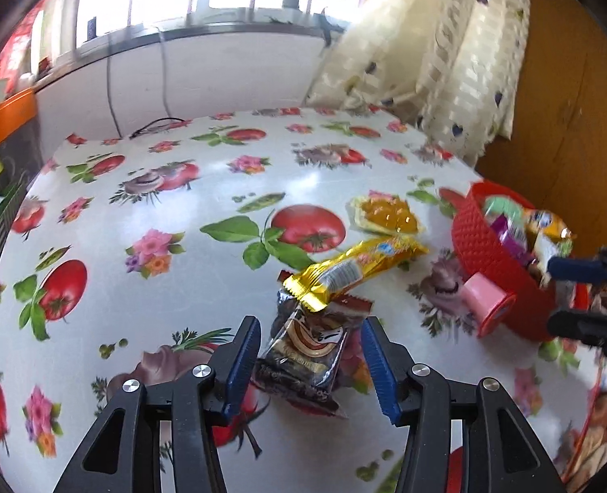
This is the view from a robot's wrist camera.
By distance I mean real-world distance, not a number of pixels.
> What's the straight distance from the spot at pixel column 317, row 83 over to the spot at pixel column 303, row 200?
About 45.4cm, straight-line.
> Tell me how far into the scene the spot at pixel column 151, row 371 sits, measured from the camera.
The depth is 11.8cm.
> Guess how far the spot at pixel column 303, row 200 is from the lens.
Close to 25.6cm.
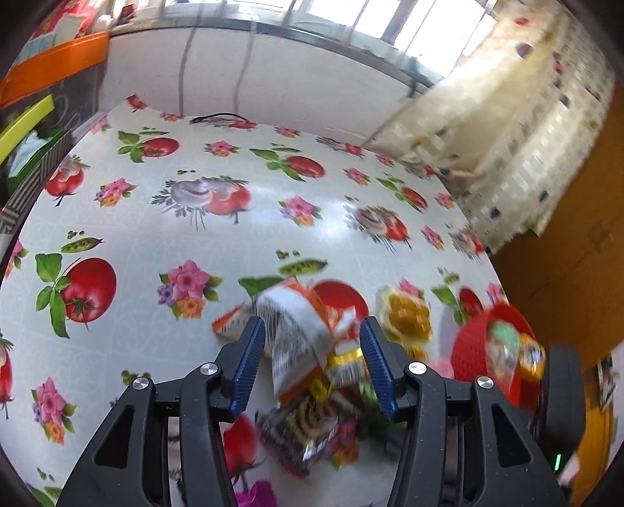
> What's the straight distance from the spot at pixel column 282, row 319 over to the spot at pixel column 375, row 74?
About 56.3cm, straight-line.
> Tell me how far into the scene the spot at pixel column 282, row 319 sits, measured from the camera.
The depth is 14.1cm.
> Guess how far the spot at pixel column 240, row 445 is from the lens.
Close to 12.9cm.
